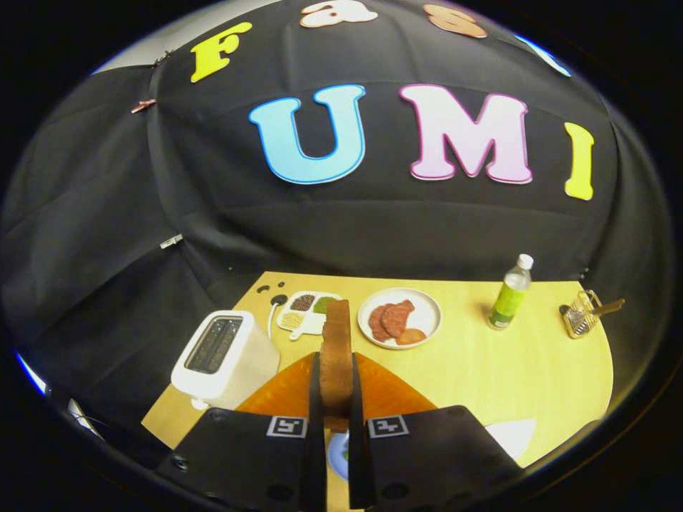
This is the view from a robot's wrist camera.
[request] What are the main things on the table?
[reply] A toaster, a divided dish, a plate of food, a bottle and a small wire basket
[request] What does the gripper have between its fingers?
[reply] A brown, bread-like slice
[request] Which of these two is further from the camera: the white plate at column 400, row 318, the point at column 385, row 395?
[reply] The white plate.
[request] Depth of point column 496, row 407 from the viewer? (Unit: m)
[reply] About 0.271 meters.
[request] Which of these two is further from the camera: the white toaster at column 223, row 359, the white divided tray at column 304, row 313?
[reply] The white divided tray.
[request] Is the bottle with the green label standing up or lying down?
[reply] It is standing upright.
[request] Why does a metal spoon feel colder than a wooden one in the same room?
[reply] Metal conducts heat away from your hand faster than wood does.
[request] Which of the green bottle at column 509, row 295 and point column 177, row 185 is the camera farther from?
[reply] Point column 177, row 185.
